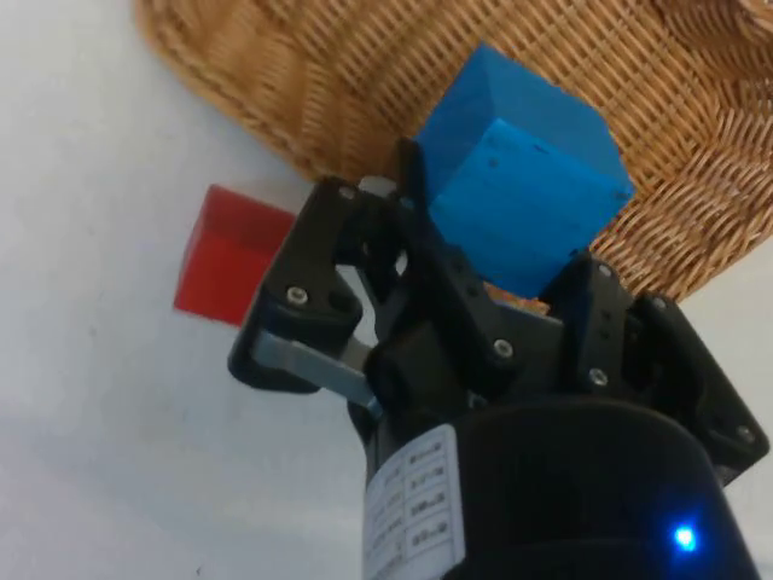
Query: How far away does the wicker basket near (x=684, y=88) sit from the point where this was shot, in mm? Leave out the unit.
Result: 367
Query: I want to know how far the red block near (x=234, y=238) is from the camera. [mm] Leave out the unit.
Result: 360
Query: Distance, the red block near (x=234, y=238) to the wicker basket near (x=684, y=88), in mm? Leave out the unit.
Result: 234
